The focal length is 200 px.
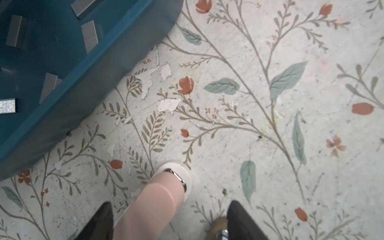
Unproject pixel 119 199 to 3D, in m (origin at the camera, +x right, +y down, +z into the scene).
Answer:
(-0.057, 0.058, 0.162)

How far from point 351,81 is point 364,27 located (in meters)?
0.032

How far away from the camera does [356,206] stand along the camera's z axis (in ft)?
0.457

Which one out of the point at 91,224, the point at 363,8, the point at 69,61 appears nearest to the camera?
the point at 91,224

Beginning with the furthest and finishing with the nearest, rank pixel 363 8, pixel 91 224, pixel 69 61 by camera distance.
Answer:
pixel 69 61
pixel 363 8
pixel 91 224

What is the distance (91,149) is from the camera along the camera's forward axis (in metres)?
0.164

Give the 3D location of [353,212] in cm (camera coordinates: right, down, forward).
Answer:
(9.5, 5.0, 14.0)

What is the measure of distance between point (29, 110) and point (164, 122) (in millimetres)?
124

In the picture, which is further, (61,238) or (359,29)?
(61,238)

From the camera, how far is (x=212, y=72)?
0.483 ft

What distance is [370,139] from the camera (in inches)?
5.36

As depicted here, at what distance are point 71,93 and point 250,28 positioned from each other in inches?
4.77

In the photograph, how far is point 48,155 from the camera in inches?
6.69

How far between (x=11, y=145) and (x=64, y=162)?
0.246ft

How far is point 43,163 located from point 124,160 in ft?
0.261

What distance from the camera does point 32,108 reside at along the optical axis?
165mm

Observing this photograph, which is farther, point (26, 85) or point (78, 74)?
point (26, 85)

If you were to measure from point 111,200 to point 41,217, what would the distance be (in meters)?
0.070

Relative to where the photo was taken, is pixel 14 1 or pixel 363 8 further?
pixel 14 1

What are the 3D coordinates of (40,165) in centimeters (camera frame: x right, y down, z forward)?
(-13.5, 3.7, 17.1)

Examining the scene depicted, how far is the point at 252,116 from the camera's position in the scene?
5.71 inches

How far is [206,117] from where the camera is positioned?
0.489ft

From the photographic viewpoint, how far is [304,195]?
0.469 ft
